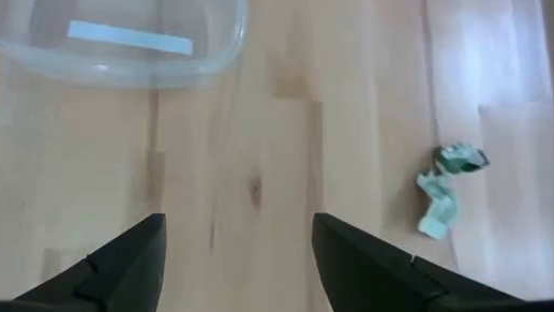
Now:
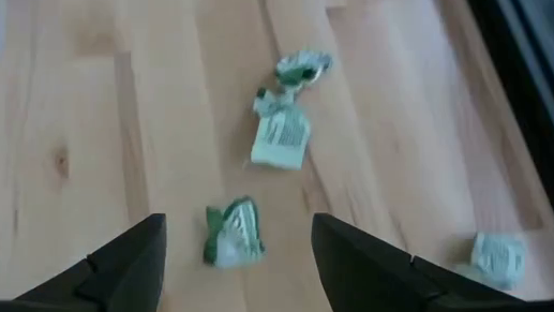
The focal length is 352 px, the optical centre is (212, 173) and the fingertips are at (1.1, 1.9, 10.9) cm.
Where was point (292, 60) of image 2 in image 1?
[456, 151]
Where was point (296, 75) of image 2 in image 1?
[458, 164]
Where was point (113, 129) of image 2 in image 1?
[300, 170]
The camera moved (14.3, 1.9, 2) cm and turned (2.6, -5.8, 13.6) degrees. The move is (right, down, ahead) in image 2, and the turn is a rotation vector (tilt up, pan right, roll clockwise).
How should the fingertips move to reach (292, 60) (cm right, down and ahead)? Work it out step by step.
Same point in image 1: (456, 151)
Lens distortion: small
Corrected for the turn = (456, 151) rotated by (-2.6, 5.8, -13.6) degrees = (500, 100)
Parallax in x = 500 − 292 = 208 px
Pixels from centre = 500 − 212 = 288 px
Depth = (focal length × move right − pixels from centre × move ahead) ÷ parallax = (352 × 14.3 − 288 × 2) ÷ 208 = (5033.6 − 576) ÷ 208 = 4457.6 ÷ 208 = 21.4 cm
Right of the camera = (x − centre x) × depth ÷ focal length = (292 − 212) × 21.4 ÷ 352 = 4.9 cm
Down from the camera = (y − centre y) × depth ÷ focal length = (60 − 173) × 21.4 ÷ 352 = -6.9 cm
Offset = (right, down, depth) − fingertips = (4.9, -6.9, 21.4) − (1.1, 1.9, 10.9) = (3.8, -8.8, 10.5) cm
Is that point where the fingertips would close? no
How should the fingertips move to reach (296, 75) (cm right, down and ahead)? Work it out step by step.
Same point in image 1: (458, 164)
Lens distortion: small
Corrected for the turn = (458, 164) rotated by (-2.6, 5.8, -13.6) degrees = (506, 113)
Parallax in x = 506 − 296 = 210 px
Pixels from centre = 506 − 212 = 294 px
Depth = (focal length × move right − pixels from centre × move ahead) ÷ parallax = (352 × 14.3 − 294 × 2) ÷ 210 = (5033.6 − 588) ÷ 210 = 4445.6 ÷ 210 = 21.2 cm
Right of the camera = (x − centre x) × depth ÷ focal length = (296 − 212) × 21.2 ÷ 352 = 5.1 cm
Down from the camera = (y − centre y) × depth ÷ focal length = (75 − 173) × 21.2 ÷ 352 = -5.9 cm
Offset = (right, down, depth) − fingertips = (5.1, -5.9, 21.2) − (1.1, 1.9, 10.9) = (4.0, -7.8, 10.3) cm
Is that point where the fingertips would close? no
